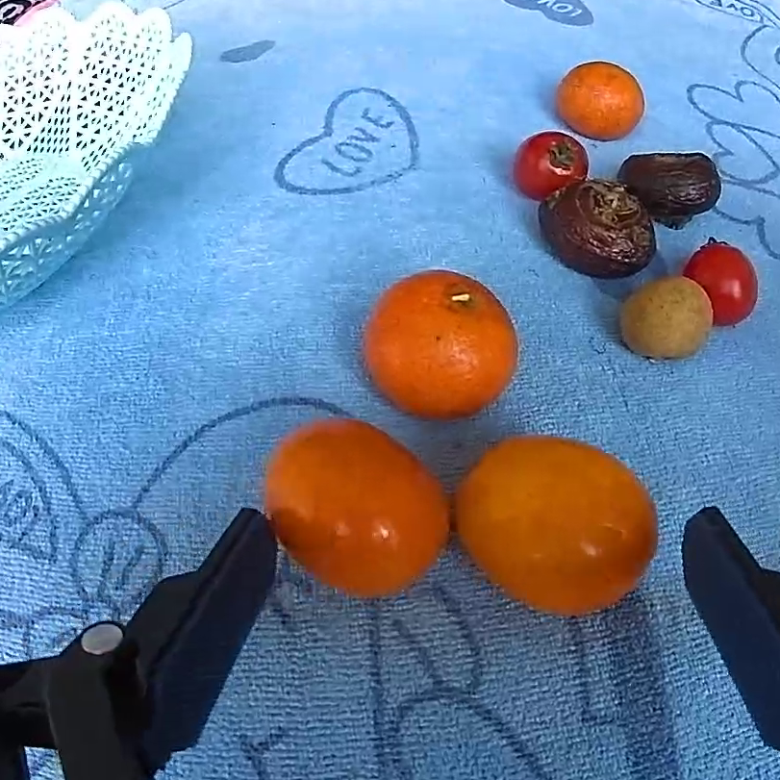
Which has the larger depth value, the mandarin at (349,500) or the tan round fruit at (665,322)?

tan round fruit

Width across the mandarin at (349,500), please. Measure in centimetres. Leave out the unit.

4.1

